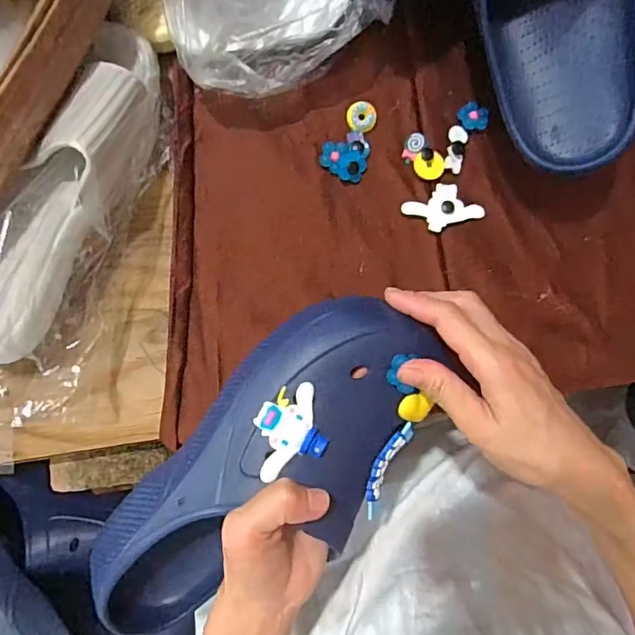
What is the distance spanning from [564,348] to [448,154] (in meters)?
0.18

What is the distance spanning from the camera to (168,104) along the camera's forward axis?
1.430 feet

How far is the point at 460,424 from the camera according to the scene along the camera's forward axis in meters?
0.31

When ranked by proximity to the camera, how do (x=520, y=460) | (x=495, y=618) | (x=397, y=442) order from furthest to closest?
(x=495, y=618) > (x=397, y=442) > (x=520, y=460)

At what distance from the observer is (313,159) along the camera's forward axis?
435 mm

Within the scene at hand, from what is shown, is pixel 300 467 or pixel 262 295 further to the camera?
pixel 262 295

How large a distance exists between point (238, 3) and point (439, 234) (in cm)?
23.9

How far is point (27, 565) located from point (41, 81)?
468 millimetres

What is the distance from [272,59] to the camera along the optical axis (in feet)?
1.30

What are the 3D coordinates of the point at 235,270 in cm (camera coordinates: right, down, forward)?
(-6.6, -3.8, 42.4)

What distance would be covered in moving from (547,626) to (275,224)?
36.8cm

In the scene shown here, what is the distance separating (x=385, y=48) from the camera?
1.469ft

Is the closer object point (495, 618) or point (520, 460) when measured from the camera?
point (520, 460)

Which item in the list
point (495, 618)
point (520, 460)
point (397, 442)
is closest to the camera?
point (520, 460)

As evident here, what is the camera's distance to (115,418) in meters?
0.41

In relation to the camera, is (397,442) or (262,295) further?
(262,295)

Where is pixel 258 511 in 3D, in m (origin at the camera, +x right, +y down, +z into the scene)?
(-0.030, 0.097, 0.265)

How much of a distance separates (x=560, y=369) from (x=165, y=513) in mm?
307

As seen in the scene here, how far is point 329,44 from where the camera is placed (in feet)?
1.28

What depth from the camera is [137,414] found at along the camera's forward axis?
406 mm

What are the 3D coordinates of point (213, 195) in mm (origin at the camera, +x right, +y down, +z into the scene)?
(-85, -100, 431)

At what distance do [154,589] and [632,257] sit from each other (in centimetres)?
43.9

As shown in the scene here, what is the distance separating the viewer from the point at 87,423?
0.40m
